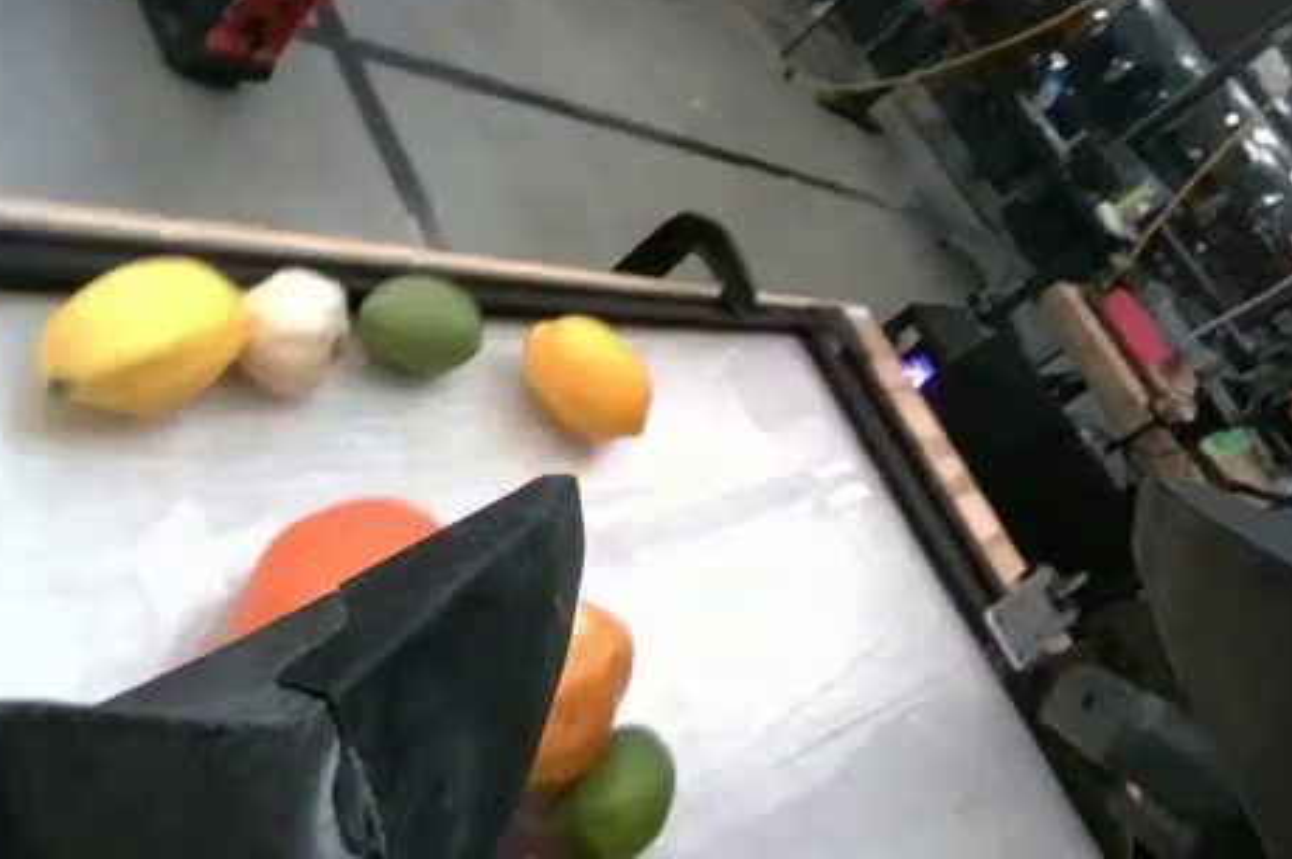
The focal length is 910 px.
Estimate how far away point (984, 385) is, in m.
2.020
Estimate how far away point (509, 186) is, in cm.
213.6
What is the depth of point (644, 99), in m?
3.042
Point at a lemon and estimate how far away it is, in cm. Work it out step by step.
Position in the image: (144, 335)
Endpoints: (79, 401), (212, 268)
Apparent size = √((212 − 79)² + (401 − 268)²) = 188 px
Real size ≈ 6.2 cm
Depth = focal length × real size / apparent size = 910 × 6.2 / 188 = 30.0 cm
